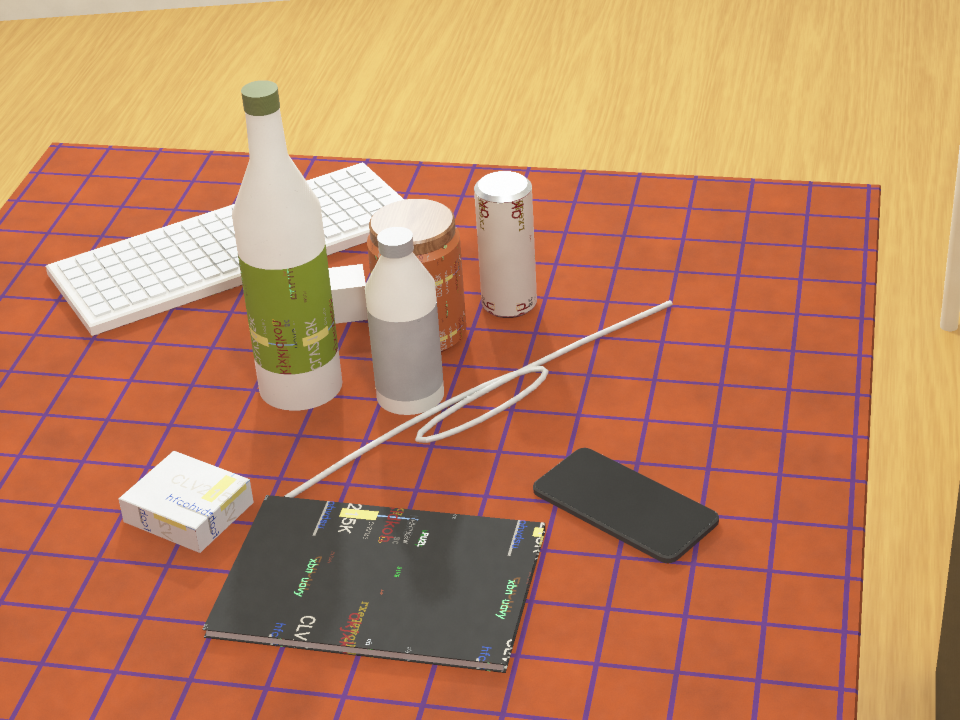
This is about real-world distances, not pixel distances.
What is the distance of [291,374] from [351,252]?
266mm

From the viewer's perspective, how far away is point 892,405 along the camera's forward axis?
2.74 m

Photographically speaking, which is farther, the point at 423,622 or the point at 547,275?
the point at 547,275

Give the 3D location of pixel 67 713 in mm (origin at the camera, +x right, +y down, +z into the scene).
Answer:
(-304, 261, 1353)

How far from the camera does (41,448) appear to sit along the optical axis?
1.61m

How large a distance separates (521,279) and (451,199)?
24.0 centimetres

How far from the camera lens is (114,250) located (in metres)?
1.85

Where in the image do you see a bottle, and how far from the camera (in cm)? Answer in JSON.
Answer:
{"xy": [403, 327], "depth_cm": 157.0}

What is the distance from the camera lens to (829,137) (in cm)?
340.8

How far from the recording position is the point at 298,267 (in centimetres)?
155.6

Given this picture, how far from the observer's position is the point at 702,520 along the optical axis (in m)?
1.48

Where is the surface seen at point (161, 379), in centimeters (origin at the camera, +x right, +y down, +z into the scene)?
(-29.3, 1.8, 169.0)

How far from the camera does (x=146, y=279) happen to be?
1.80 metres

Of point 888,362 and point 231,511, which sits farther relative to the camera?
point 888,362

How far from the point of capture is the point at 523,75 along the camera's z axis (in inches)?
144.87

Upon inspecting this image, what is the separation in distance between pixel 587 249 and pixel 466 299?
14.4 centimetres

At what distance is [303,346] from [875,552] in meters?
1.15

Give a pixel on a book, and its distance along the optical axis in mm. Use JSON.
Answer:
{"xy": [380, 583], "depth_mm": 1435}

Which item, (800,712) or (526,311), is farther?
(526,311)
